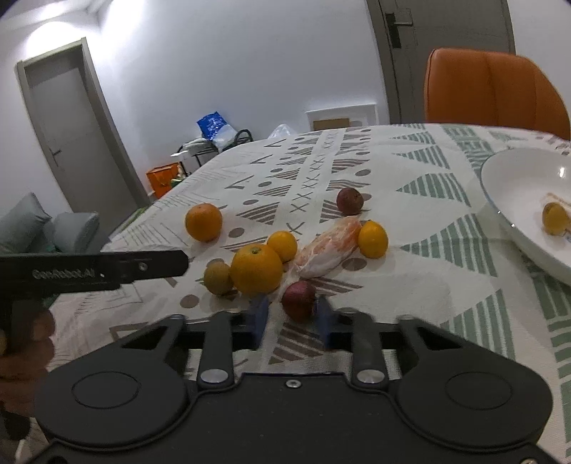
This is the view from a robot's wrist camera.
Report the depth value at pixel x=172, y=46. A rough figure will do.
About 1.6 m.
Which one is closer up, pixel x=152, y=122 or pixel x=116, y=259?
Pixel x=116, y=259.
Give me the depth of pixel x=80, y=162. A rough figure will do.
About 1.8 m.
For my depth test, please say which of pixel x=323, y=53 and pixel x=351, y=271 is the farther object.
Pixel x=323, y=53.
Estimate the true distance between pixel x=116, y=259 and pixel x=80, y=162. A rough figure will do.
About 2.6 m.
